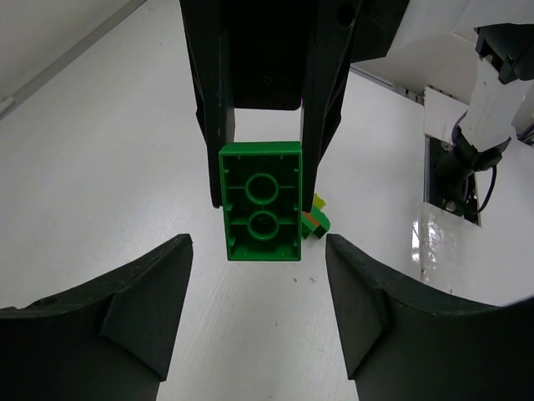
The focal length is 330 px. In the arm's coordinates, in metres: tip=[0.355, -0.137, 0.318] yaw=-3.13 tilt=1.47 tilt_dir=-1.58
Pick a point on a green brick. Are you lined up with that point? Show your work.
Green brick: at (260, 171)
Spot straight below the gripper: (256, 240)
Gap right in the image ≈ -0.005 m
Gap up in the image ≈ 0.014 m
Image right, in the arm's axes = (cos(yaw), sin(yaw)) = (cos(-3.13), sin(-3.13)) = (-1.000, -0.012)
Image up, in the arm's axes = (-sin(yaw), cos(yaw)) = (0.012, -1.000)
Move = gap right × image right + gap up × image up = -0.005 × (-1.000, -0.012) + 0.014 × (0.012, -1.000) = (0.005, -0.014) m
Target = tip + move = (0.355, -0.137) + (0.005, -0.014) = (0.360, -0.151) m
Distance to move = √(0.005² + (-0.014)²) = 0.015 m
Lined up (within 0.02 m)? 0.015 < 0.02, so yes
